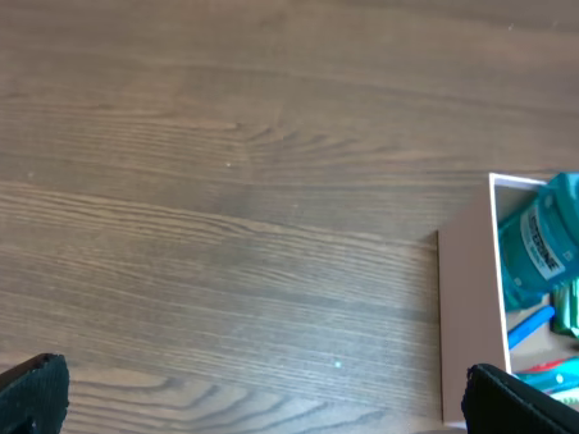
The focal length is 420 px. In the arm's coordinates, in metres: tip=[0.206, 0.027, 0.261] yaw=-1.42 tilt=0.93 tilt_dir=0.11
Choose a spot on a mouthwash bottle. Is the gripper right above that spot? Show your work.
Mouthwash bottle: pixel (562, 237)
Going straight down, the gripper lands at: (241, 426)
Error right in the image ≈ 0.215 m
Error up in the image ≈ 0.114 m
Image right, in the arm's axes = (cos(yaw), sin(yaw)) = (cos(-1.42), sin(-1.42)) = (0.150, -0.989)
Image up, in the arm's axes = (-sin(yaw), cos(yaw)) = (0.989, 0.150)
Move = error right × image right + error up × image up = 0.215 × (0.150, -0.989) + 0.114 × (0.989, 0.150) = (0.145, -0.196) m
Target = tip + move = (0.206, 0.027) + (0.145, -0.196) = (0.351, -0.169) m
Distance to move = √(0.145² + (-0.196)²) = 0.244 m
Lined up (within 0.02 m)? 0.244 ≥ 0.02, so no
